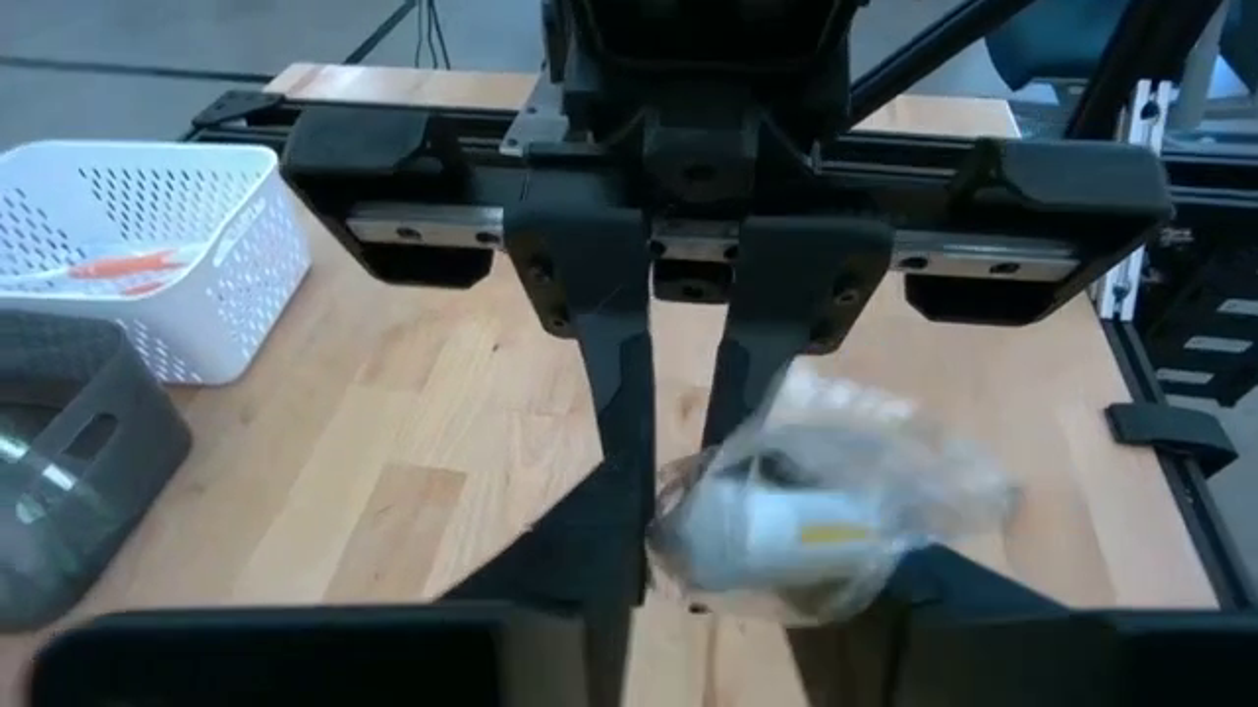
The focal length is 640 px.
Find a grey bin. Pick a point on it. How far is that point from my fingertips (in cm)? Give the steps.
Where the fingertips would meet: pixel (693, 471), depth ≈ 11.0 cm
Grey bin: pixel (93, 431), depth ≈ 30.0 cm
Ahead = object depth − fingertip depth = 30.0 − 11.0 = 19.0 cm
Right of the fingertips ≈ -26.8 cm
Down from the fingertips ≈ 1.5 cm
Total distance = √(ahead² + right² + down²) = √(19.0² + (-26.8)² + 1.5²) = 32.9 cm
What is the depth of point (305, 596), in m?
0.309
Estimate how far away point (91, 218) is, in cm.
46.3
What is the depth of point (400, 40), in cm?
273.0
